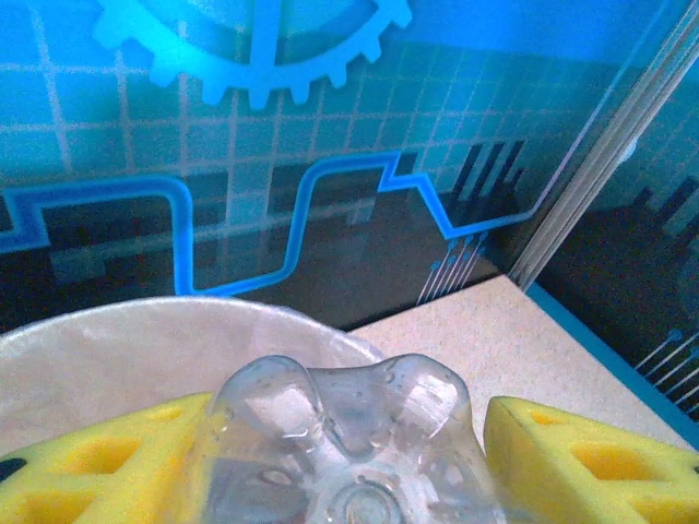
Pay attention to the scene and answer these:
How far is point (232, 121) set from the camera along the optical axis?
320 millimetres

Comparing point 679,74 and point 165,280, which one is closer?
point 165,280

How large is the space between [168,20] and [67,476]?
0.271 m

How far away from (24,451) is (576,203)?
0.817 meters

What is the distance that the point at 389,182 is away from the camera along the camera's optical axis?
1.542 ft

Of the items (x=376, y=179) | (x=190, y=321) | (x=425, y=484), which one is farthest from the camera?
(x=376, y=179)

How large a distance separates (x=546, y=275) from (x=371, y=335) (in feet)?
1.365

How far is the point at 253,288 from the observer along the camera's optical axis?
1.510ft

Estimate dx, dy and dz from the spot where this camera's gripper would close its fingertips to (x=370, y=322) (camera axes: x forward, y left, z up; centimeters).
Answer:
(56.9, -3.2, -6.1)

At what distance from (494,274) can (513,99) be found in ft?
1.324

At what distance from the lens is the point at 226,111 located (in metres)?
0.313

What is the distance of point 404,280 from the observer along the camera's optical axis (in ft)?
2.089

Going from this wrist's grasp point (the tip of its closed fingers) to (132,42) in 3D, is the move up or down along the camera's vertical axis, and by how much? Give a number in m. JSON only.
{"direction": "up", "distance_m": 0.165}

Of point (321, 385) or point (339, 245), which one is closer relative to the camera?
point (321, 385)

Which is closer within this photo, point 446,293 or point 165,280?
point 165,280

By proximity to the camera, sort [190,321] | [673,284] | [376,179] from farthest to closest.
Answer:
1. [673,284]
2. [376,179]
3. [190,321]

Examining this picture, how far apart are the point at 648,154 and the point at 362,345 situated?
25.72 inches

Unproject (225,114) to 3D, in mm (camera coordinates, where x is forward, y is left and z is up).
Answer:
(313, 92, 109)

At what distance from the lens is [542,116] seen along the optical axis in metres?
0.551

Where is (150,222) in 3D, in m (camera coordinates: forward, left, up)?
(0.337, 0.159, 0.031)

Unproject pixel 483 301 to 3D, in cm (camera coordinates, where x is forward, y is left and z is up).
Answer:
(76.0, -23.9, -7.2)

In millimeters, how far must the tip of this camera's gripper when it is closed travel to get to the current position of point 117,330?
172

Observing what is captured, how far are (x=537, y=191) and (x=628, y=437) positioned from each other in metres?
0.689

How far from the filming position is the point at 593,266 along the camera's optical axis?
0.758 metres

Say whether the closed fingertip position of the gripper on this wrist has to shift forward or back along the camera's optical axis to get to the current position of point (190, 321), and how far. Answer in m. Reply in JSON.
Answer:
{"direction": "forward", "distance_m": 0.140}

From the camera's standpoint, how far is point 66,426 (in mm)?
236

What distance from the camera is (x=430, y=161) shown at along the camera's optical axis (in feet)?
1.593
